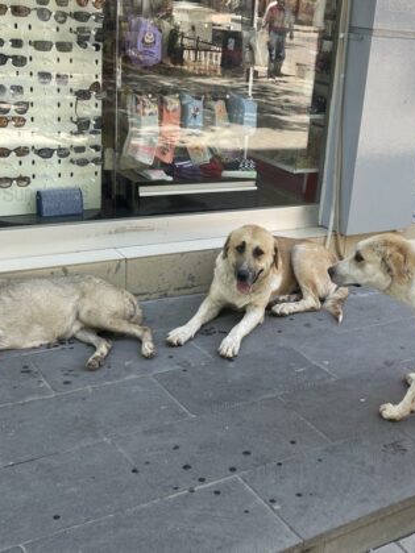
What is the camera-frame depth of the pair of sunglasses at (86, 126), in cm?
572.7
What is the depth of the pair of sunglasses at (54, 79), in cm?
544.9
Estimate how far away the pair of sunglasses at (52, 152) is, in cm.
561.5
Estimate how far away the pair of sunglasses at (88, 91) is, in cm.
565.6
